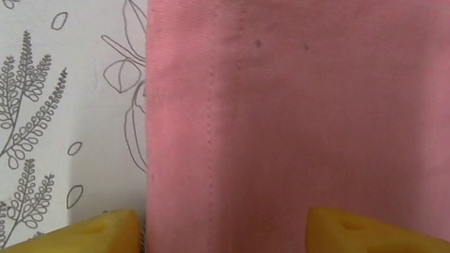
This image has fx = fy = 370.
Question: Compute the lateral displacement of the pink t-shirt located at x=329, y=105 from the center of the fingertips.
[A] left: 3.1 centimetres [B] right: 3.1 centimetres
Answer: [B]

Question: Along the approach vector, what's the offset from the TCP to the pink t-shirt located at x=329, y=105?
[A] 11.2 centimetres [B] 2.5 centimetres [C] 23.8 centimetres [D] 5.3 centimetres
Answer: [B]

